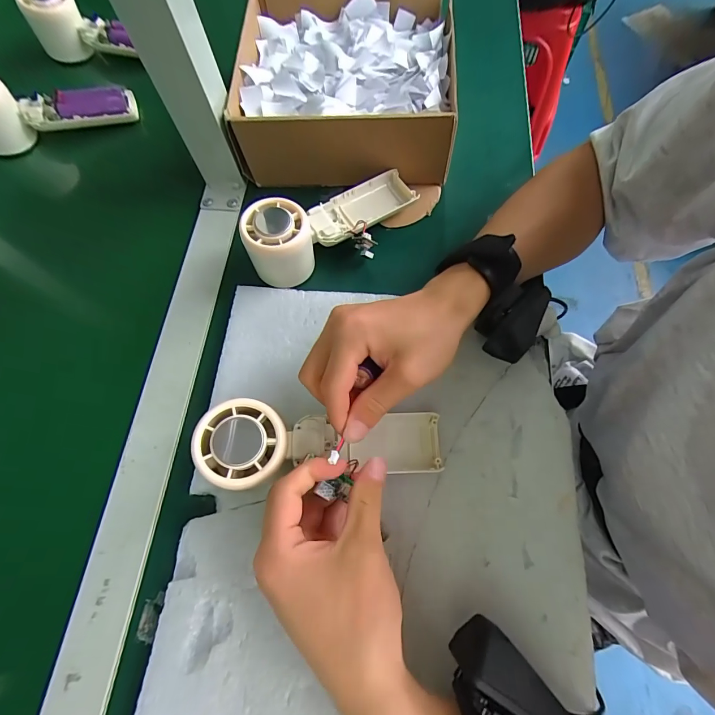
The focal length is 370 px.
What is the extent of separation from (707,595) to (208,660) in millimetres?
303

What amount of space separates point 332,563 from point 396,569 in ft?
0.270

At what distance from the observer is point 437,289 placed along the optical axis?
0.253m

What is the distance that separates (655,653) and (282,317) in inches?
18.78

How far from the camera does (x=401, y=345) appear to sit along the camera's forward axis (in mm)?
217

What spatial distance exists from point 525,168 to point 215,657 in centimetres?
50.3

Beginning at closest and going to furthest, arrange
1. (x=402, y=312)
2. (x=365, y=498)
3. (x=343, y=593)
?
(x=343, y=593) → (x=365, y=498) → (x=402, y=312)

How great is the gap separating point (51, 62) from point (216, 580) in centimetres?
63.3

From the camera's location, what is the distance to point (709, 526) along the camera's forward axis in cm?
19.6

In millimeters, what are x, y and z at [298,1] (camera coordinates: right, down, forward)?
(-62, -384, 416)

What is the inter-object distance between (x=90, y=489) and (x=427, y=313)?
2.110 ft

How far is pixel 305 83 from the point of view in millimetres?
362

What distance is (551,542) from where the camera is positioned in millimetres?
246

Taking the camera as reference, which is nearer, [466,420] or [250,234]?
[466,420]

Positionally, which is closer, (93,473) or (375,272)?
(375,272)

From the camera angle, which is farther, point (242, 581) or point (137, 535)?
point (137, 535)

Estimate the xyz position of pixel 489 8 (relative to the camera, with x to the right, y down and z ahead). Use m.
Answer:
(0.201, -0.525, 0.565)

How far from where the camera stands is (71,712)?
0.233 meters

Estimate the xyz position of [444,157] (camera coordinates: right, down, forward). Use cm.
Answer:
(8.4, -18.9, 35.1)

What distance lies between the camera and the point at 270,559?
0.600 feet

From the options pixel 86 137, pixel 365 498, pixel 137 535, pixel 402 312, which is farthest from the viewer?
pixel 86 137

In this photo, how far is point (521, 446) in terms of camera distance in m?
0.270

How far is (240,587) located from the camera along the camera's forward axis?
0.245 m
